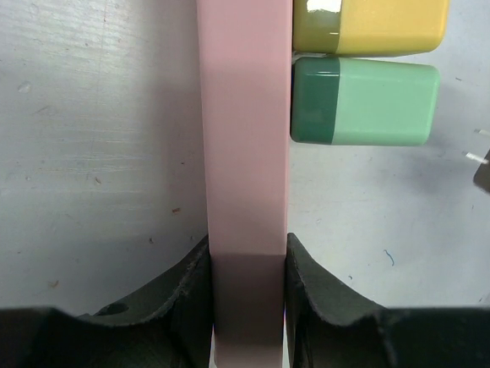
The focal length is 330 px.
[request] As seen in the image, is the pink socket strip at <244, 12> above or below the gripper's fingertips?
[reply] above
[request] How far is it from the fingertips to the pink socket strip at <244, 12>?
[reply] 9.3 centimeters
